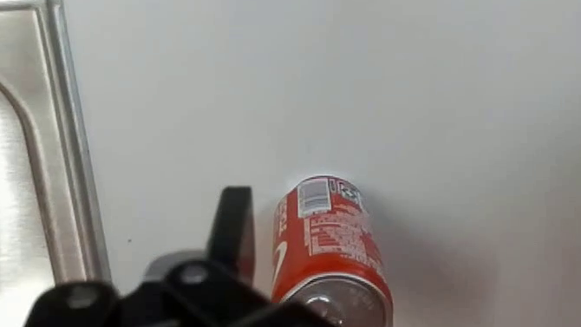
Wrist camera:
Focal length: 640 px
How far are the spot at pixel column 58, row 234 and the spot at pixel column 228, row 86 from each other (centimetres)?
It's about 14.4 centimetres.
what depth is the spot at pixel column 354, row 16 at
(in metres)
Somewhere near 0.341 metres.
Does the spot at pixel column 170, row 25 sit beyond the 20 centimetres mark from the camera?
yes
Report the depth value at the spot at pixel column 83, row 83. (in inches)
Roughly 14.1 inches.
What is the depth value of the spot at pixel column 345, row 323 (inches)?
Looks like 11.3 inches.
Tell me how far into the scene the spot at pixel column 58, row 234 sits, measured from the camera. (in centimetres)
Approximately 39.6 centimetres.
